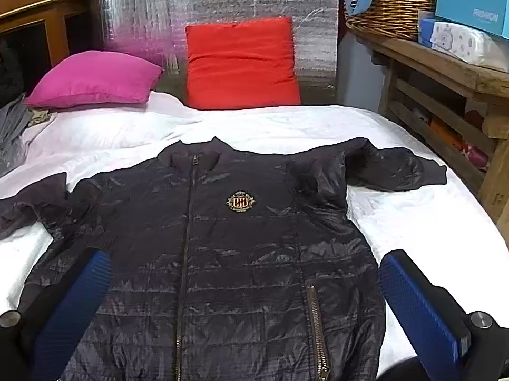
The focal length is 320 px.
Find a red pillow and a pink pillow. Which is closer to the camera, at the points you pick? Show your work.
Red pillow: at (242, 62), depth ≈ 112.3 cm
Pink pillow: at (95, 78), depth ≈ 84.7 cm
Comparison: 84.7 < 112.3
Closer to the camera: pink pillow
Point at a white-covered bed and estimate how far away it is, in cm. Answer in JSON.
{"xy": [421, 231], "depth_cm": 48.6}
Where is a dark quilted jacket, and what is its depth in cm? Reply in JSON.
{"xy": [216, 273], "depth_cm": 42.4}
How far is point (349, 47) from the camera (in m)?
1.250
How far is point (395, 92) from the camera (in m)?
1.261
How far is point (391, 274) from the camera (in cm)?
10.1
